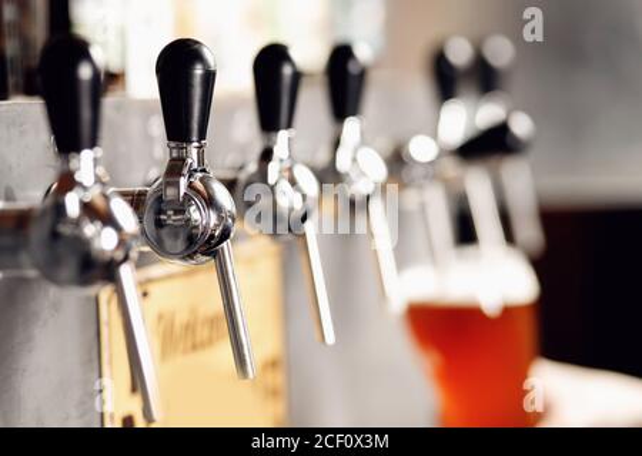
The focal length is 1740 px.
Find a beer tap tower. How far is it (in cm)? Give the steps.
Location: (193, 187)
Opposite edges: (170, 44), (241, 378)
Size in the image = sqrt((241 - 170)**2 + (378 - 44)**2) = 341 px
Real size ~ 21.8 cm
Distance from the camera = focal length * real size / size in the image = 1740 * 21.8 / 341 = 111.2 cm
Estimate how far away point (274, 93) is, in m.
1.288
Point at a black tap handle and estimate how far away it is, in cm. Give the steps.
Location: (72, 91)
Opposite edges: (64, 34), (77, 151)
Size in the image = sqrt((77 - 64)**2 + (151 - 34)**2) = 118 px
Real size ~ 6.9 cm
Distance from the camera = focal length * real size / size in the image = 1740 * 6.9 / 118 = 101.7 cm
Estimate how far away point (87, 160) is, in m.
1.028
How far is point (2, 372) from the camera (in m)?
1.250
